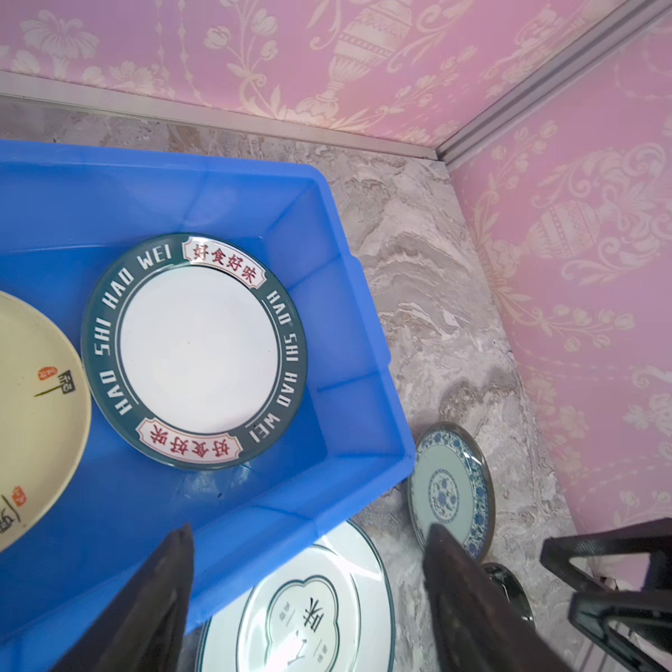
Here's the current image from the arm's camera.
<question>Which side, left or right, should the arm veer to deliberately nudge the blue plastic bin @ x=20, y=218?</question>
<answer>left</answer>
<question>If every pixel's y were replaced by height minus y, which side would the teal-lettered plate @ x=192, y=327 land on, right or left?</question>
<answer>left</answer>
